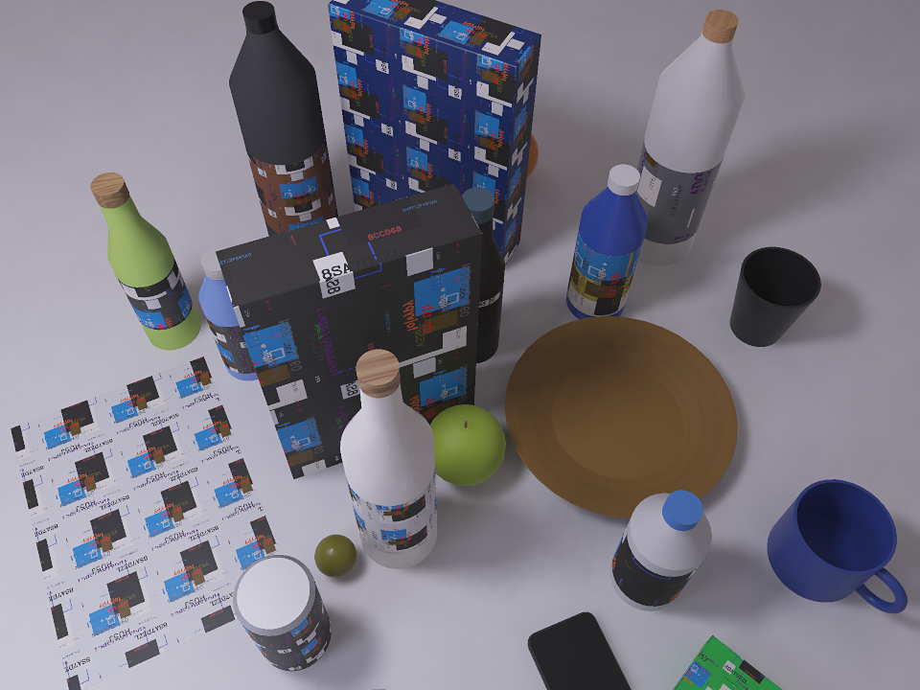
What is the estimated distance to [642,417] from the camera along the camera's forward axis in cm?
91.1

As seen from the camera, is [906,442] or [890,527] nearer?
[890,527]

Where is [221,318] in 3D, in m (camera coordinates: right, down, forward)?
(-0.235, -0.026, 0.840)

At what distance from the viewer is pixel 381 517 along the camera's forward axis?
0.71 m

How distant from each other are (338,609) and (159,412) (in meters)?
0.30

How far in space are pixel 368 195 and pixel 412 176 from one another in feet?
0.29

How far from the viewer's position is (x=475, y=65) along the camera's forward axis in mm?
800

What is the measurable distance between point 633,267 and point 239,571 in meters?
0.51

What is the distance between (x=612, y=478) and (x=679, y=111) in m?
0.38

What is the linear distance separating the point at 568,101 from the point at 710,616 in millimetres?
728

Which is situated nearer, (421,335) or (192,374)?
(421,335)

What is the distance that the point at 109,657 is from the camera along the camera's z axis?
770 mm

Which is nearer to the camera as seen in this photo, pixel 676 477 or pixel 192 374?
pixel 676 477

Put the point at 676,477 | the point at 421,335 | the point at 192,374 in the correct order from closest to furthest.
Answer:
the point at 421,335 < the point at 676,477 < the point at 192,374

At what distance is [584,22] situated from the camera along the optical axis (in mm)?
1304

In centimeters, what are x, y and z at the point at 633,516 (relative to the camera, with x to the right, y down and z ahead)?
(14.9, 14.7, 73.0)

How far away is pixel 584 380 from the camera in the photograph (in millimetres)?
936

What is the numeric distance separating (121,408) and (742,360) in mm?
686

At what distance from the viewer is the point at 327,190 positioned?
3.198 ft

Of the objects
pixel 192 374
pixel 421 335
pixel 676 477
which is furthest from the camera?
pixel 192 374

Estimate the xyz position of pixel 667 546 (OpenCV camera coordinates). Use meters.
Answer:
(0.171, 0.166, 0.699)

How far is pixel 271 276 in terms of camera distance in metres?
0.64

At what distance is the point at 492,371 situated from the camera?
0.95 meters
